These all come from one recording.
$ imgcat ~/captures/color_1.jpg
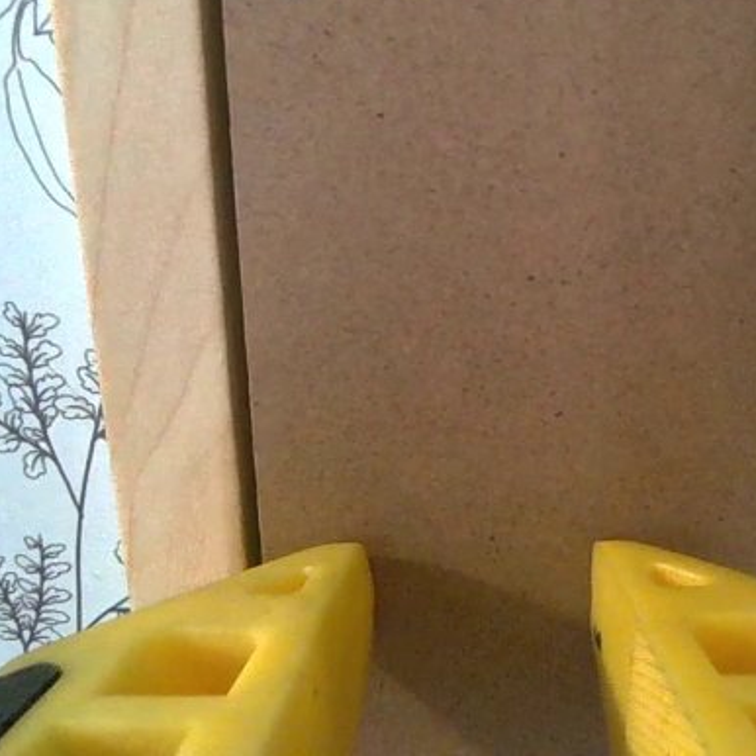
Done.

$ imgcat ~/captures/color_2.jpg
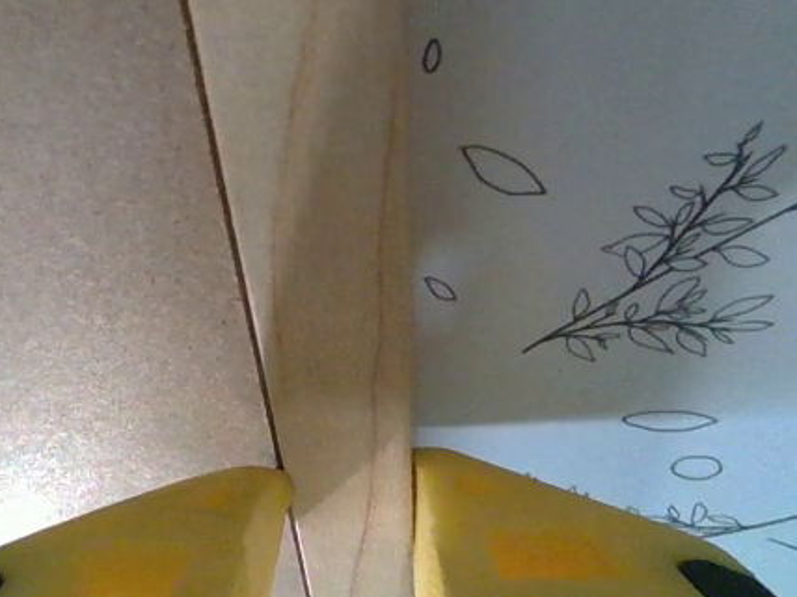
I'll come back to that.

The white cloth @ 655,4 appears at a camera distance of 6 cm.
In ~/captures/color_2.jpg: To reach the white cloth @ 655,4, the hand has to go right.
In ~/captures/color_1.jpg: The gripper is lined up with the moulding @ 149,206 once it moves 4 cm to the left and 4 cm up.
